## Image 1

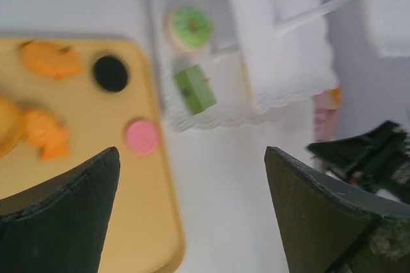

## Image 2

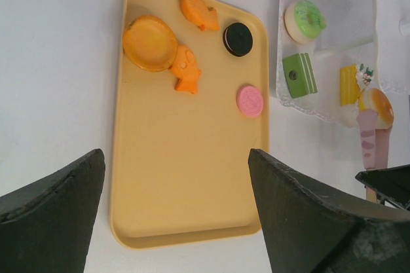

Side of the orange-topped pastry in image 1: left.
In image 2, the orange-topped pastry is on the right.
